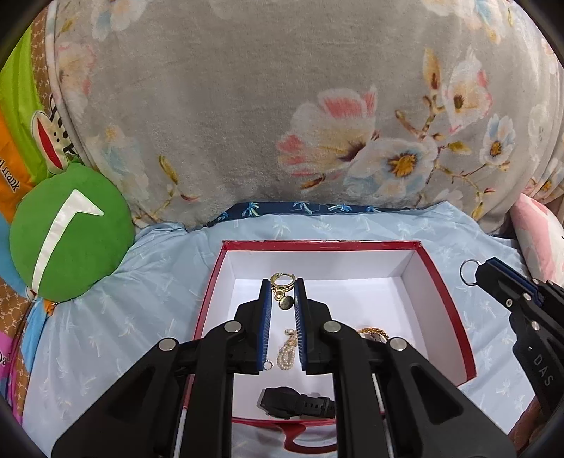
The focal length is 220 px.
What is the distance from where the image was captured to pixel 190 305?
1.065 ft

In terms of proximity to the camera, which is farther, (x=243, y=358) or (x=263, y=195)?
(x=263, y=195)

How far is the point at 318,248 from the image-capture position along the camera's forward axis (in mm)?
326

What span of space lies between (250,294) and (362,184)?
31.8 centimetres

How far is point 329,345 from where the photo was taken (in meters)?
0.069

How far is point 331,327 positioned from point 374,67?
35.8 cm

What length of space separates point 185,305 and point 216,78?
369 mm

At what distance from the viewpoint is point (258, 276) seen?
36.7 cm

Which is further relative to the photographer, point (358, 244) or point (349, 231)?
point (349, 231)

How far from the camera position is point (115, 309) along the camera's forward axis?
29.9 centimetres

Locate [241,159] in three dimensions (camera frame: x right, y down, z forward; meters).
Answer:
(-0.074, -0.127, 0.381)

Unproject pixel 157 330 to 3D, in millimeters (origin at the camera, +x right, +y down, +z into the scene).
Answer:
(-201, 165, 281)

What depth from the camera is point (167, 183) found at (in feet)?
1.318

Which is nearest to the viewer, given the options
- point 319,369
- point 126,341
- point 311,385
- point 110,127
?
point 319,369

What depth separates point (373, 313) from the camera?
12.34 inches

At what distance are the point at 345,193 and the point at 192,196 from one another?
330 mm

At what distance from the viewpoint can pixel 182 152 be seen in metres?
0.354

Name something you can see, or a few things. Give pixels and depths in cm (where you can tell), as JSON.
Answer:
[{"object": "gold hoop earring", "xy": [282, 286]}, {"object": "gold chain", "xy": [371, 331]}, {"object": "black watch", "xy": [296, 405], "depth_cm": 18.6}, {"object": "light blue cloth", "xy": [352, 225], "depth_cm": 41.9}, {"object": "green round cushion", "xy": [71, 231]}, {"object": "red box", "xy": [439, 283], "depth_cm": 25.4}]
